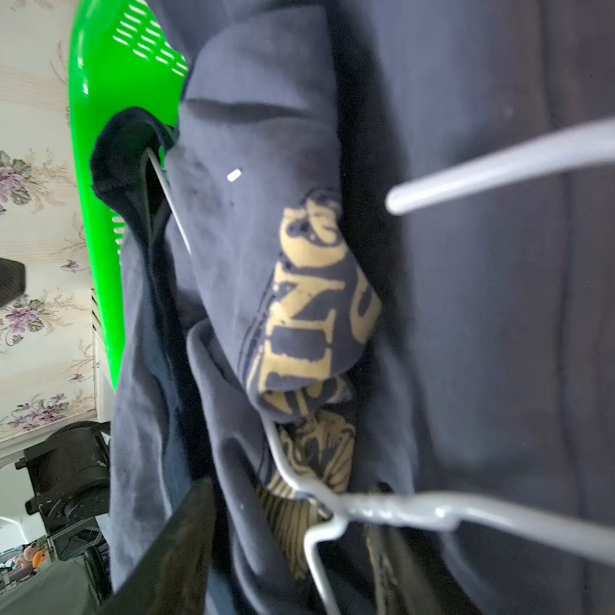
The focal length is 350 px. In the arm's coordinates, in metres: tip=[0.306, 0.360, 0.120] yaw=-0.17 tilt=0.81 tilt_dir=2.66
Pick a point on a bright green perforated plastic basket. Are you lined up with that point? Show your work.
Bright green perforated plastic basket: pixel (127, 71)
Spot straight below the gripper: (320, 477)
Gap right in the picture: about -0.191 m
Gap up in the picture: about 0.155 m
Picture right, in the arm's axes = (cos(yaw), sin(yaw)) = (cos(-0.17), sin(-0.17)) = (0.986, -0.169)
Picture up, in the arm's axes = (-sin(yaw), cos(yaw)) = (0.169, 0.986)
Move = gap right * picture right + gap up * picture up = -0.191 * (0.986, -0.169) + 0.155 * (0.169, 0.986) = (-0.162, 0.185) m
Goal = tip + move = (0.306, 0.360) + (-0.162, 0.185) = (0.144, 0.545) m
Length of the move = sqrt((-0.162)^2 + 0.185^2) = 0.246 m
Lined up (within 0.02 m)? 0.246 >= 0.02, so no
